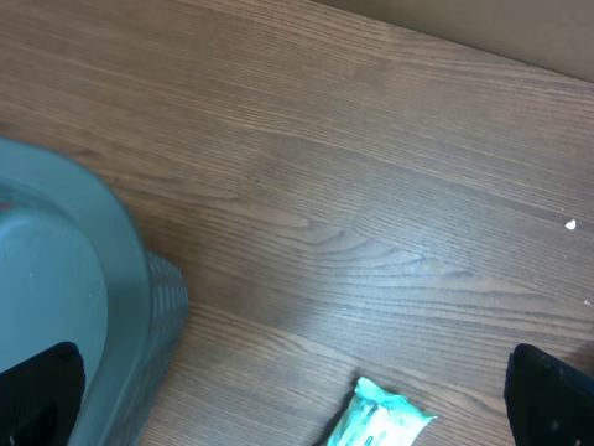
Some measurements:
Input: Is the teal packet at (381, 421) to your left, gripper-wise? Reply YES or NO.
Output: NO
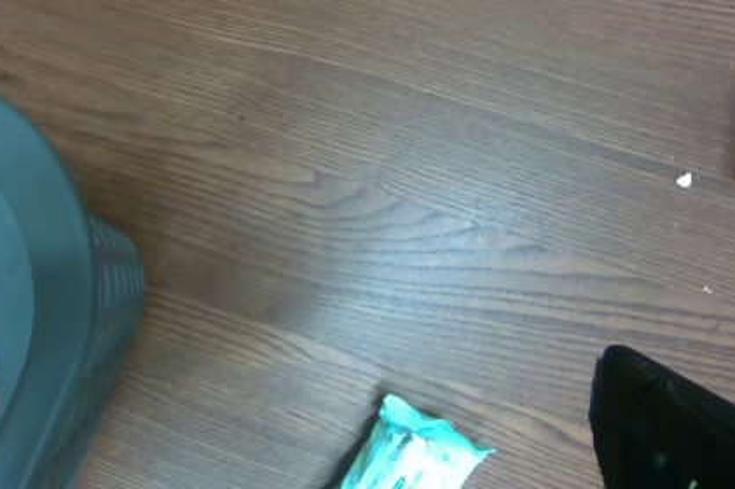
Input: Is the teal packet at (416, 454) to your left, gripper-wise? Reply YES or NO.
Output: NO
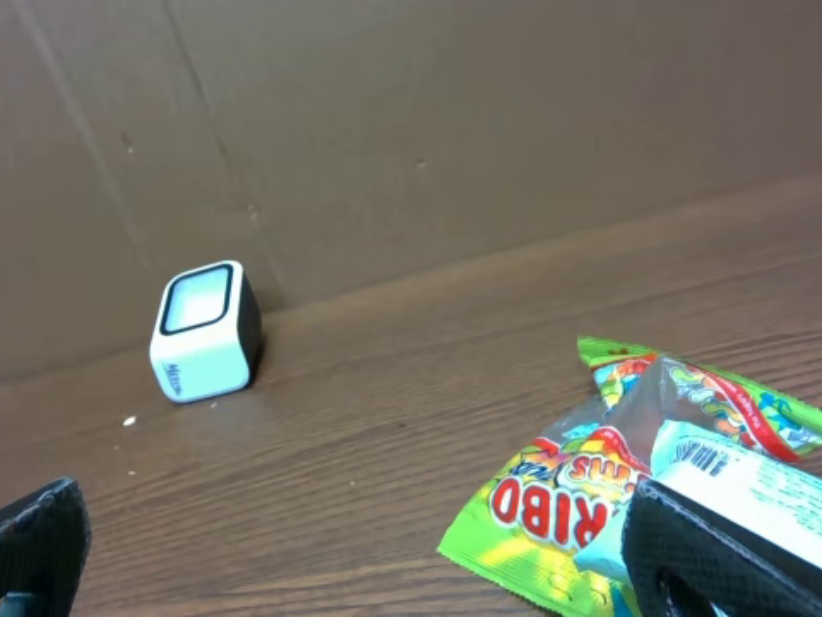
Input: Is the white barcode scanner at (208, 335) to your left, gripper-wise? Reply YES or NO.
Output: YES
